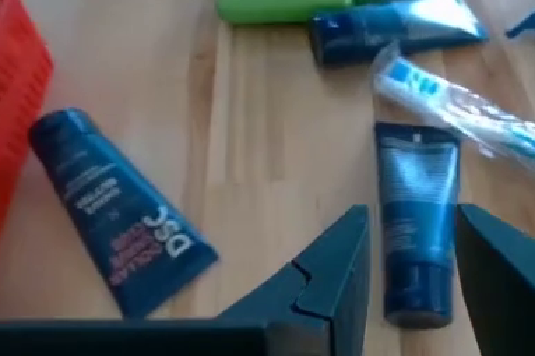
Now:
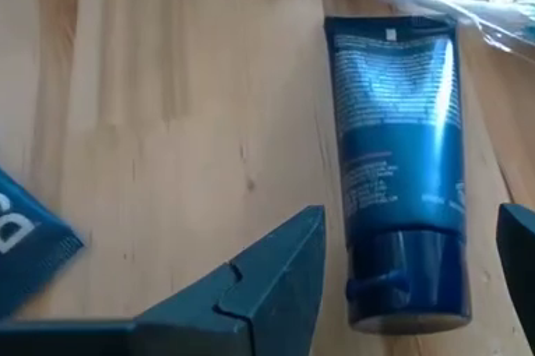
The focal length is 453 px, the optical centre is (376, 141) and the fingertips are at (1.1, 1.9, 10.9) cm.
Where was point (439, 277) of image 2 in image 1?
[436, 292]
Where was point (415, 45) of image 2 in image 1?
[432, 147]
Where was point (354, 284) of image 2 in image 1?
[388, 293]
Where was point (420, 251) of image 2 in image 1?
[427, 277]
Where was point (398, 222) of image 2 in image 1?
[416, 260]
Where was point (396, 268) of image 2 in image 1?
[412, 285]
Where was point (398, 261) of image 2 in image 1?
[414, 281]
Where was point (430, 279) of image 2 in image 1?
[432, 293]
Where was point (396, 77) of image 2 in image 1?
[419, 169]
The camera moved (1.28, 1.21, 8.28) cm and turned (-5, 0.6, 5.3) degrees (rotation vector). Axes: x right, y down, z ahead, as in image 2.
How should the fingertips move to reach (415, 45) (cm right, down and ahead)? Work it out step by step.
Match in image 1: (432, 147)
Lens distortion: small
With the camera's turn undone = (432, 147) rotated by (5, -0.6, -5.3) degrees = (426, 102)
Parallax in y = 102 − 45 = 57 px
Pixels from centre = 102 − 141 = -39 px
Depth = (focal length × move down − pixels from centre × move ahead) / parallax = (453 × 1.21 − (-39) × 8.28) / 57 = (548.13 − (-322.92)) / 57 = 871.05 / 57 = 15.3 cm
Right of the camera = (x − centre x) × depth / focal length = (415 − 376) × 15.3 / 453 = 1.3 cm
Down from the camera = (y − centre y) × depth / focal length = (45 − 141) × 15.3 / 453 = -3.2 cm
Offset = (right, down, depth) − fingertips = (1.3, -3.2, 15.3) − (1.1, 1.9, 10.9) = (0.2, -5.1, 4.4) cm
If I closed now, would that point be between the fingertips? no
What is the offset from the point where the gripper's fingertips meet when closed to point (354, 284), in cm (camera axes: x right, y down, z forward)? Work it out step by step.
Match in image 1: (388, 293)
Lens distortion: small
With the camera's turn undone = (388, 293) rotated by (5, -0.6, -5.3) degrees = (395, 249)
Parallax in x = 395 − 354 = 41 px
Pixels from centre = 395 − 376 = 19 px
Depth = (focal length × move right − pixels from centre × move ahead) / parallax = (453 × 1.28 − 19 × 8.28) / 41 = (579.84 − 157.32) / 41 = 422.52 / 41 = 10.3 cm
Right of the camera = (x − centre x) × depth / focal length = (354 − 376) × 10.3 / 453 = -0.5 cm
Down from the camera = (y − centre y) × depth / focal length = (284 − 141) × 10.3 / 453 = 3.3 cm
Offset = (right, down, depth) − fingertips = (-0.5, 3.3, 10.3) − (1.1, 1.9, 10.9) = (-1.6, 1.4, -0.6) cm
If I closed now, would that point be between the fingertips? maybe
